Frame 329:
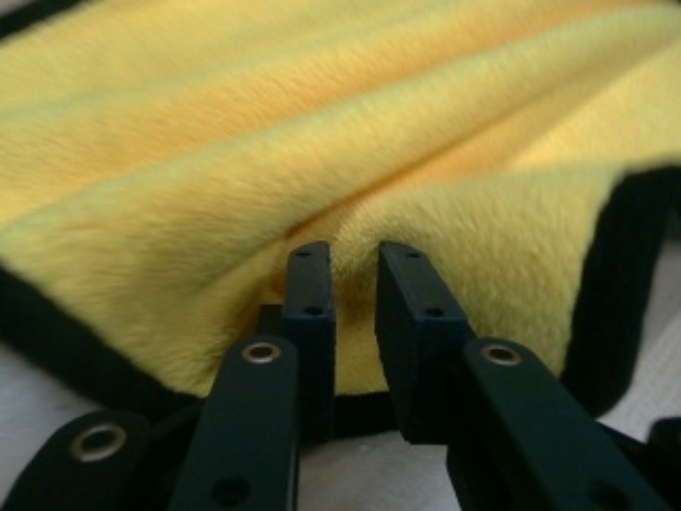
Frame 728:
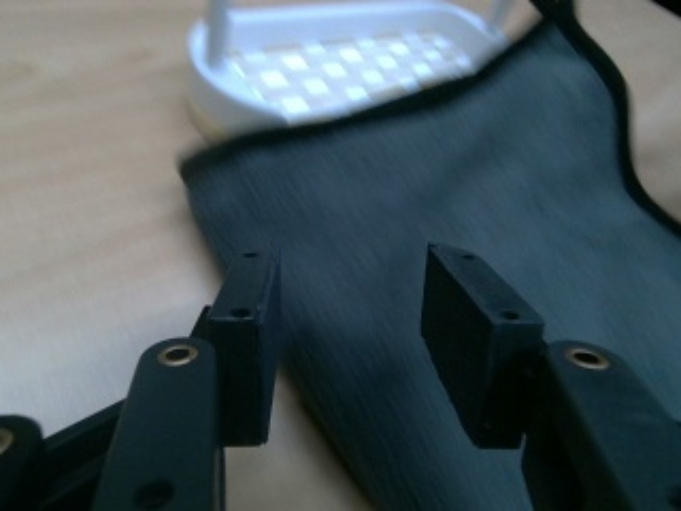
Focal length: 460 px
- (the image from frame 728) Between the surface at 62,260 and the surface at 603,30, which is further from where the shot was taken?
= surface at 603,30
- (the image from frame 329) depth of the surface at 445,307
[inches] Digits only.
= 3.1
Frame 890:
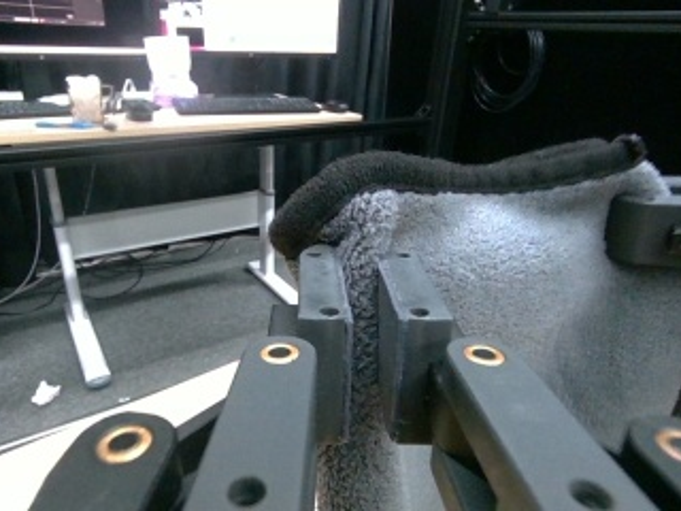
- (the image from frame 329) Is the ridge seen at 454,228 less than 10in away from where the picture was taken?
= Yes.
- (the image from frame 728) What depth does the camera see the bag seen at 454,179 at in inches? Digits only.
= 7.4
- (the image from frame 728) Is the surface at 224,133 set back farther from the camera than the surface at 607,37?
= No.
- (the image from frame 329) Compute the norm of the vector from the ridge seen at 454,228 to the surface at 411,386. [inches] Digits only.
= 1.8
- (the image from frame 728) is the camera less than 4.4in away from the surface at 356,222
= No.
